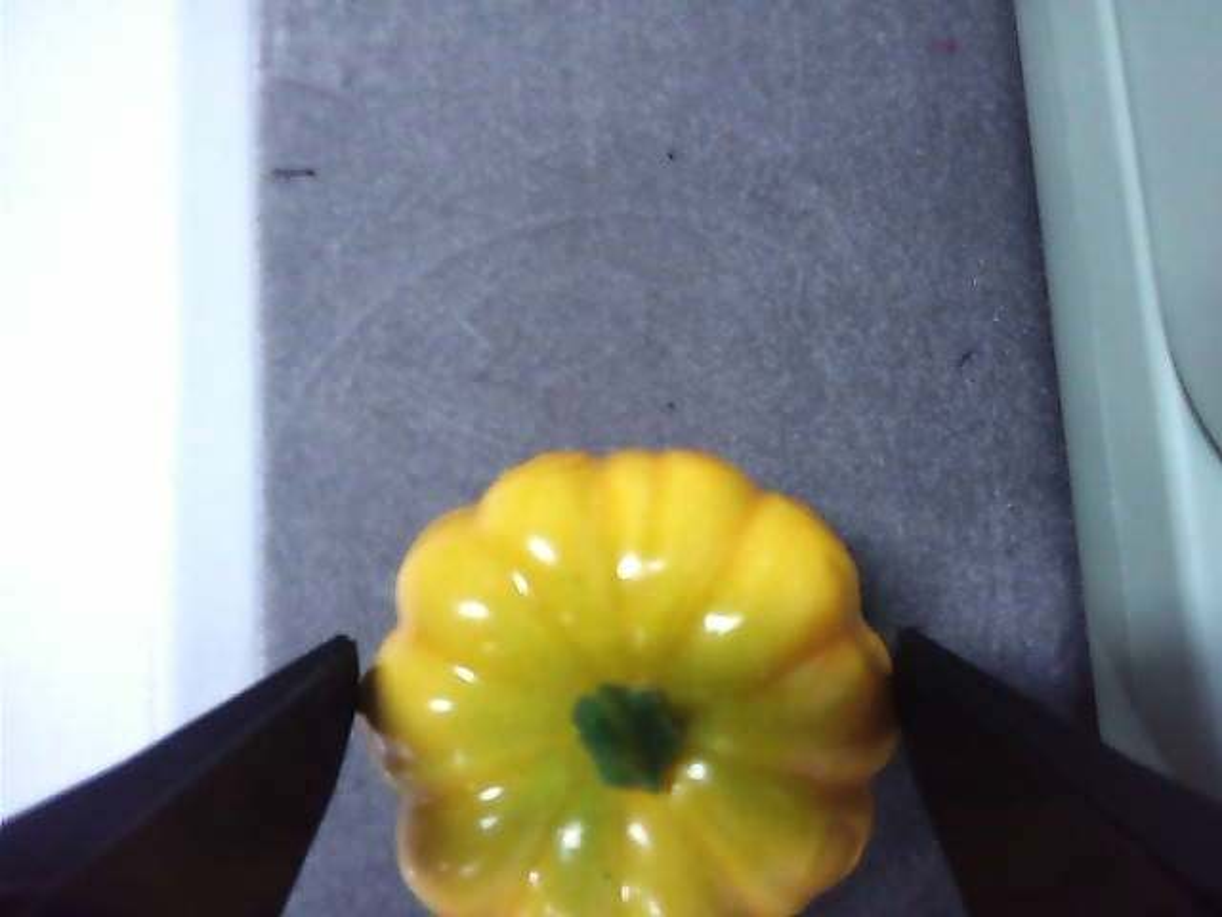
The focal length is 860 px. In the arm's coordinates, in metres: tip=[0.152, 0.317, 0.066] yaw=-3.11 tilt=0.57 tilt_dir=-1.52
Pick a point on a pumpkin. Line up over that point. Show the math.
Pumpkin: pixel (631, 572)
Going straight down, the gripper lands at: (633, 662)
Error right in the image ≈ -0.001 m
Error up in the image ≈ 0.011 m
Image right, in the arm's axes = (cos(yaw), sin(yaw)) = (cos(-3.11), sin(-3.11)) = (-1.000, -0.032)
Image up, in the arm's axes = (-sin(yaw), cos(yaw)) = (0.032, -1.000)
Move = error right * image right + error up * image up = -0.001 * (-1.000, -0.032) + 0.011 * (0.032, -1.000) = (0.001, -0.011) m
Goal = tip + move = (0.152, 0.317) + (0.001, -0.011) = (0.153, 0.306) m
Distance to move = sqrt(0.001^2 + (-0.011)^2) = 0.011 m
Already lined up (within 0.02 m)? 0.011 < 0.02, so yes
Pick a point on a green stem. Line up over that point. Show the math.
Green stem: pixel (631, 738)
Going straight down, the gripper lands at: (633, 662)
Error right in the image ≈ 0.000 m
Error up in the image ≈ -0.008 m
Image right, in the arm's axes = (cos(yaw), sin(yaw)) = (cos(-3.11), sin(-3.11)) = (-1.000, -0.032)
Image up, in the arm's axes = (-sin(yaw), cos(yaw)) = (0.032, -1.000)
Move = error right * image right + error up * image up = 0.000 * (-1.000, -0.032) + (-0.008) * (0.032, -1.000) = (0.000, 0.008) m
Goal = tip + move = (0.152, 0.317) + (0.000, 0.008) = (0.152, 0.325) m
Distance to move = sqrt(0.000^2 + 0.008^2) = 0.008 m
Already lined up (within 0.02 m)? 0.008 < 0.02, so yes
